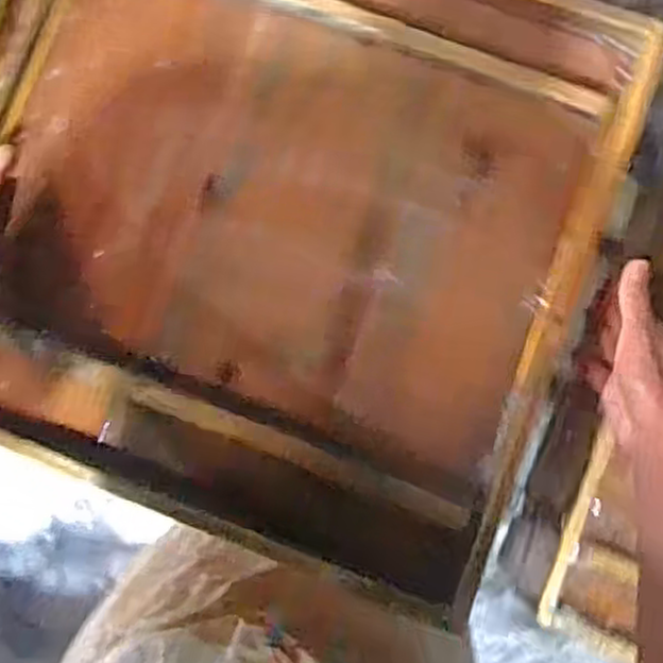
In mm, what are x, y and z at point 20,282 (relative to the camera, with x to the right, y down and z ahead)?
(-281, -45, 684)

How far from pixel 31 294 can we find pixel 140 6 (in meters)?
0.289

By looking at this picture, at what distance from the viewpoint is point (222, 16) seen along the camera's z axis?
69.4 centimetres

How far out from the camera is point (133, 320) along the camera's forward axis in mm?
713

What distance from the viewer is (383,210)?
0.693m

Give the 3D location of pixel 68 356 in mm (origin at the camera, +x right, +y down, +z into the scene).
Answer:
(-239, 22, 700)

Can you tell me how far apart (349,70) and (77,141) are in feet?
0.862

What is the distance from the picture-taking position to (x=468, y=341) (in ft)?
2.395

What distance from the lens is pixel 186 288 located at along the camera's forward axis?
0.719 metres

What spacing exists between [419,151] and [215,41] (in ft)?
0.720

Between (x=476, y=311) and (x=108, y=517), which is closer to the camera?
(x=476, y=311)

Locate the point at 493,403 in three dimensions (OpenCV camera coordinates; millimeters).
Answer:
(146, 62, 736)

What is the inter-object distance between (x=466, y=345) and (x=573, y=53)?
0.283 meters

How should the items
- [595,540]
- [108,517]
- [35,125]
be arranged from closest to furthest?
[35,125] → [595,540] → [108,517]

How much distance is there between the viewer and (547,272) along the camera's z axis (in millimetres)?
716

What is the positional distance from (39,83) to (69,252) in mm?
163

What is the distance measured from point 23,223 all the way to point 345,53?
0.333 metres

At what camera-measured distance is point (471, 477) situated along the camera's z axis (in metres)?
0.728

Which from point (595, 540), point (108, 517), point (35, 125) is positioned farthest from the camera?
point (108, 517)

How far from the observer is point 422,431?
0.732 meters

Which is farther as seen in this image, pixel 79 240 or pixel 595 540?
pixel 595 540

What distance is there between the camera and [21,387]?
0.684 meters
